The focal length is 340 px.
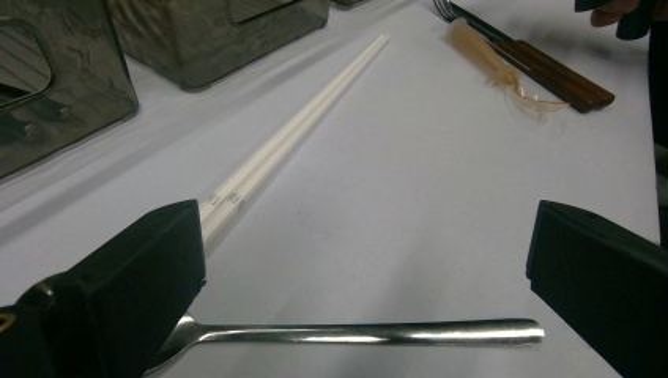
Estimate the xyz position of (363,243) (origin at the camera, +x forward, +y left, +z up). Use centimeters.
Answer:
(16.0, -1.4, -2.5)

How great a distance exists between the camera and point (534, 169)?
214 millimetres

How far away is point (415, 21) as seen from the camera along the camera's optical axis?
33.2 cm

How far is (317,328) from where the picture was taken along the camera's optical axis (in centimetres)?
13.2

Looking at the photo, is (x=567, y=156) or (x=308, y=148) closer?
(x=308, y=148)

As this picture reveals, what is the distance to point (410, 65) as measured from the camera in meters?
0.275

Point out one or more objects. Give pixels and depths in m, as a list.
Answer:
- white chopsticks (290, 142): 0.196 m
- metal spoon (355, 334): 0.132 m

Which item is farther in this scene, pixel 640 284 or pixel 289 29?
pixel 289 29

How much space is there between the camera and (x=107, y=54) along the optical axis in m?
0.161

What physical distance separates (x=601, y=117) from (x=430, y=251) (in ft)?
0.689

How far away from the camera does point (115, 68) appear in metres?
0.168

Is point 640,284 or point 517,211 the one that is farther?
point 517,211

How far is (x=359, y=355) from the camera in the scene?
12.8 cm

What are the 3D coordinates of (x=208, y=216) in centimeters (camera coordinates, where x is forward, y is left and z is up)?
(15.7, 5.8, -1.3)

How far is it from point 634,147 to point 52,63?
1.154 feet

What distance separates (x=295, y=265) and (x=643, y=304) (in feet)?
0.373

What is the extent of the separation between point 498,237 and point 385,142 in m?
0.083

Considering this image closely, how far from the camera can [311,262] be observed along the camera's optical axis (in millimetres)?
150
